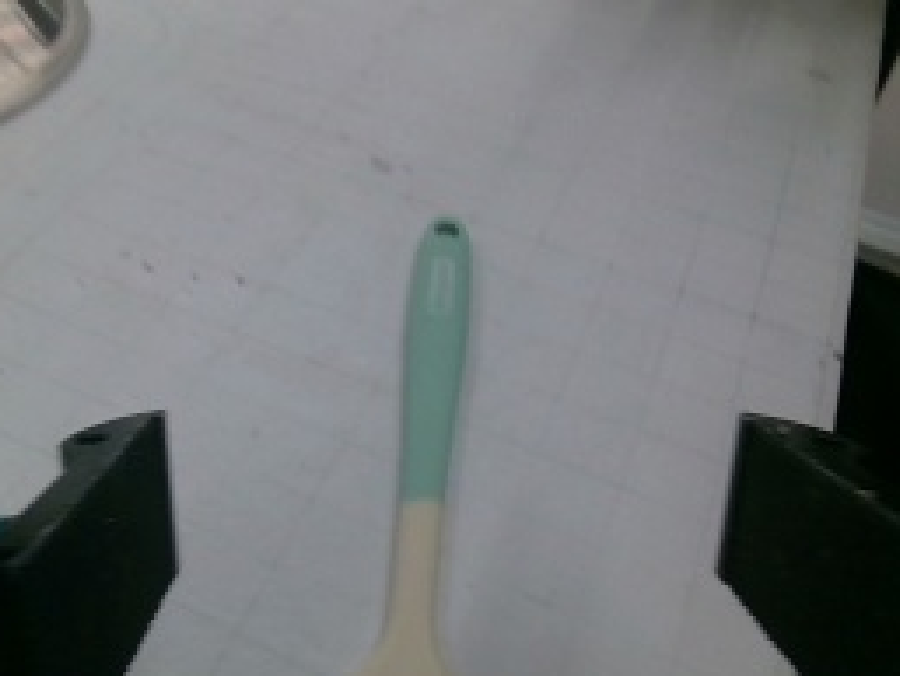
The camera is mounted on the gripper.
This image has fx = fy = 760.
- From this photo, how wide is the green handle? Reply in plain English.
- Just about 0.016 m.
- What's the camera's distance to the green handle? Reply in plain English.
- Its depth is about 0.247 m.
